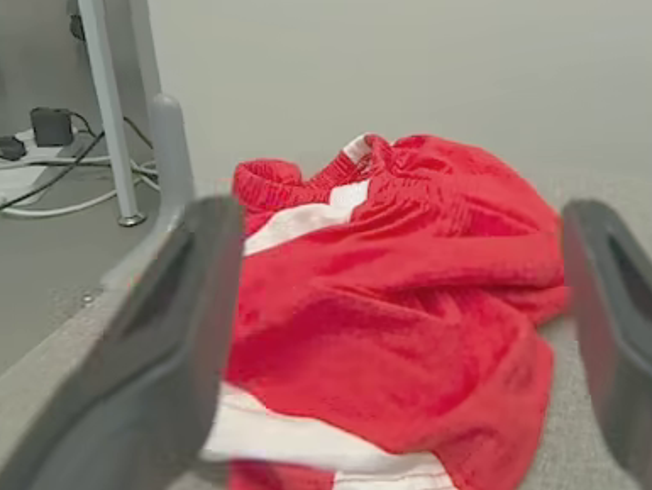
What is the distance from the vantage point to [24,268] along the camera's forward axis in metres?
1.21

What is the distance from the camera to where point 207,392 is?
3.53 inches

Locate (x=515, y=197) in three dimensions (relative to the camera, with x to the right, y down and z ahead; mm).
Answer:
(96, -23, 411)

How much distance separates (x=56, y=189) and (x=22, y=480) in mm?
1398

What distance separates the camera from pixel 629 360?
0.08m

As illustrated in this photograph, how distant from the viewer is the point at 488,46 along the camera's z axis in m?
0.78

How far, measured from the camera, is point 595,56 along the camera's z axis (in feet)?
2.39

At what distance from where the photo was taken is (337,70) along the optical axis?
2.855 feet

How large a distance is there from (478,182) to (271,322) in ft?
0.58

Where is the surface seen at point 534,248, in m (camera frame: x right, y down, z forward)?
(0.084, 0.002, 0.327)

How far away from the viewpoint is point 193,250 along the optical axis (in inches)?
3.81

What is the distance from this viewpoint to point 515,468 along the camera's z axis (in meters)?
0.27

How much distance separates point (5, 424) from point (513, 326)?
0.673 feet

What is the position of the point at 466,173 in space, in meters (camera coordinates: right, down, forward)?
(0.076, -0.037, 0.439)

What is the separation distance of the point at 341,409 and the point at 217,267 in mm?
194

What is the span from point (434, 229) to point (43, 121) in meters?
1.21

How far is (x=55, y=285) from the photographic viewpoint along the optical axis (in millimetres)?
1164
